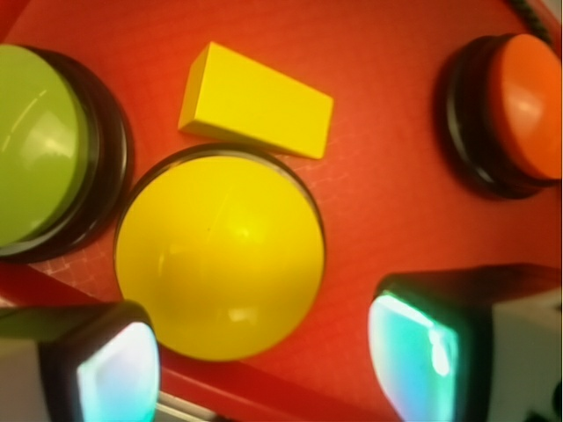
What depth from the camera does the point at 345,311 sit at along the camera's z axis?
138mm

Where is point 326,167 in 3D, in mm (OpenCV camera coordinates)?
(27, -22, 133)

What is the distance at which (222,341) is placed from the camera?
9.8cm

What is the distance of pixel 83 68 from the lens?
107 millimetres

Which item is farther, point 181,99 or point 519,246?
point 519,246

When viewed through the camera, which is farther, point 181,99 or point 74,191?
point 181,99

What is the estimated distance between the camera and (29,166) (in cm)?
8.7

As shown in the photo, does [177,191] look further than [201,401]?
No

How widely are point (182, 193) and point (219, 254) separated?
2.3cm

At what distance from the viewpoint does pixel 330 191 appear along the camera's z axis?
0.134 metres

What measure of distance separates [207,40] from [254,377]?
15.2 centimetres

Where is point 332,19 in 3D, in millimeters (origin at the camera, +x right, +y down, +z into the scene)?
(31, -92, 131)

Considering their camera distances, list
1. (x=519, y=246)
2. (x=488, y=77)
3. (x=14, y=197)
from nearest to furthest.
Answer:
(x=14, y=197) < (x=488, y=77) < (x=519, y=246)

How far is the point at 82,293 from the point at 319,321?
10.7 centimetres

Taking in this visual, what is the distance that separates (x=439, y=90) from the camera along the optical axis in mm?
141

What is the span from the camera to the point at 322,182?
0.133 meters

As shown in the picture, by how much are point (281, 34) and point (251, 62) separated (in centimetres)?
3.2

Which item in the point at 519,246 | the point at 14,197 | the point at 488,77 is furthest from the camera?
the point at 519,246

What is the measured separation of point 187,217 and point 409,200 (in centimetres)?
10.6

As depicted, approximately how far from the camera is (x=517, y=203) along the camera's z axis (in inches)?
5.95

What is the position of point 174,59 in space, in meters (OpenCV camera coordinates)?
(-0.040, -0.067, 0.121)

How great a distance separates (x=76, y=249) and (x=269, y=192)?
8.7 cm

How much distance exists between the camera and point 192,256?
0.094m
